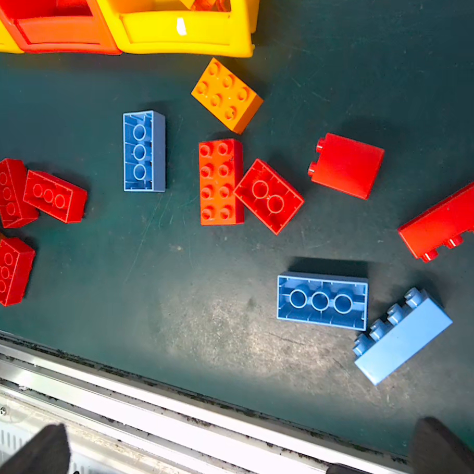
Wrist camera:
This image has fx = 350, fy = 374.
> If this image were projected onto a thin translucent screen, which side of the blue brick at (397,338) would the odd-shaped orange lego at (223,92) seem to be on, right or left, to someone standing behind the screen? Format: JSON
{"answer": "right"}
> Working leftmost-first in the camera view, which should be grasped before the other, the blue brick at (397,338) or the odd-shaped orange lego at (223,92)? Format: JSON
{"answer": "the odd-shaped orange lego"}
> With y pointing up, when moving the mouse from the odd-shaped orange lego at (223,92) to the blue brick at (397,338), is the vertical offset negative or positive? Format: JSON
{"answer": "negative"}
> If a printer prints this photo starting from its bottom edge, which of the blue brick at (397,338) or the odd-shaped orange lego at (223,92) gets printed first? Format: JSON
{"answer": "the blue brick"}
